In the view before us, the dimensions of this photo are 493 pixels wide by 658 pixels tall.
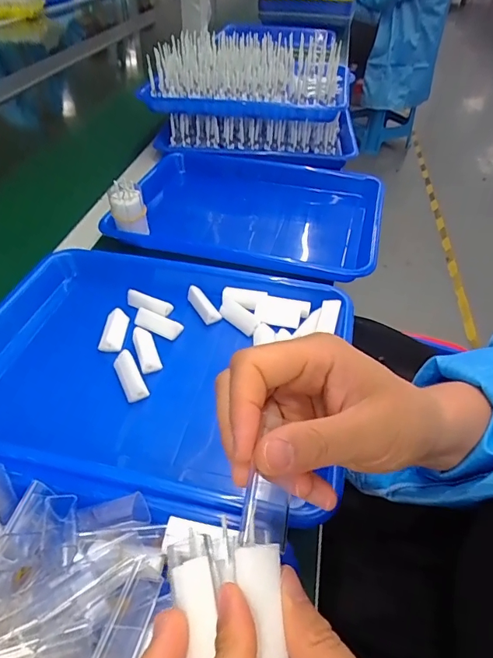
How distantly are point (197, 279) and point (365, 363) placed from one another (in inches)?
11.34

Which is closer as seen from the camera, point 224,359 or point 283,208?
point 224,359

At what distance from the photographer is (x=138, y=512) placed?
27.0 centimetres

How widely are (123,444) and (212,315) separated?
0.507ft

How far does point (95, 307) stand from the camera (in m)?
0.454

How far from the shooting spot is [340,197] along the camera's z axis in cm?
64.6

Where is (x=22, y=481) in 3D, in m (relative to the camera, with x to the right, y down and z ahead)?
(-0.150, 0.102, 0.290)

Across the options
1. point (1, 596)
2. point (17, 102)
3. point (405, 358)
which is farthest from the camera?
point (17, 102)

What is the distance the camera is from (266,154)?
697 mm

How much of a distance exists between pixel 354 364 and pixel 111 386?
9.86 inches

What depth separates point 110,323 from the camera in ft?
1.363

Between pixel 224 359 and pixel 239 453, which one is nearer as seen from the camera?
pixel 239 453

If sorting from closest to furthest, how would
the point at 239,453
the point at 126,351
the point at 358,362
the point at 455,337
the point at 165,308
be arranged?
the point at 239,453, the point at 358,362, the point at 126,351, the point at 165,308, the point at 455,337

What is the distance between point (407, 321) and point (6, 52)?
2394 mm

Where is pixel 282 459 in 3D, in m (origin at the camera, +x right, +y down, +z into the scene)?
(0.014, 0.052, 0.172)

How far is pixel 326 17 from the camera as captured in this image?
1674 millimetres

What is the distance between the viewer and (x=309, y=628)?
154 millimetres

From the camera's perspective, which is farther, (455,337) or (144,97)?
(455,337)

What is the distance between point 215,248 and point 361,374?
0.548m

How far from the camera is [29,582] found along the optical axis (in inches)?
9.85

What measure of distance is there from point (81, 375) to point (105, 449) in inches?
3.62

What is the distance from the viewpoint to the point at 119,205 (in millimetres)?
504

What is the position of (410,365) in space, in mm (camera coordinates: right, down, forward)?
(296, 66, 780)
